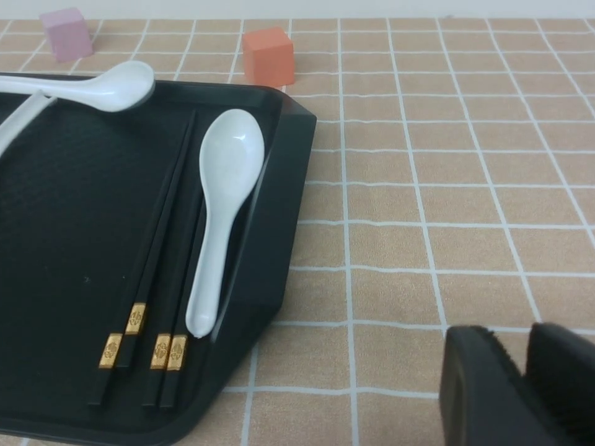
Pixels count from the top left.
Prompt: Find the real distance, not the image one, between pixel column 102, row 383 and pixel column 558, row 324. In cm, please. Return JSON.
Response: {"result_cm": 23.0}

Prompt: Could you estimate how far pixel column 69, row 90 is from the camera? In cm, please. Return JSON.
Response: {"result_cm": 43.1}

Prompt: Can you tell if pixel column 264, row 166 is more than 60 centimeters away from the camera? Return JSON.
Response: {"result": false}

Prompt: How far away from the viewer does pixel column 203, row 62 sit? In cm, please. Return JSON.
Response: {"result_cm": 50.4}

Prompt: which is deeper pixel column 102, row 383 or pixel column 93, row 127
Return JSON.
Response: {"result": "pixel column 93, row 127"}

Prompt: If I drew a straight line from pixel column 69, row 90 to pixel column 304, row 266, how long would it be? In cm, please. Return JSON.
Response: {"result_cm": 24.6}

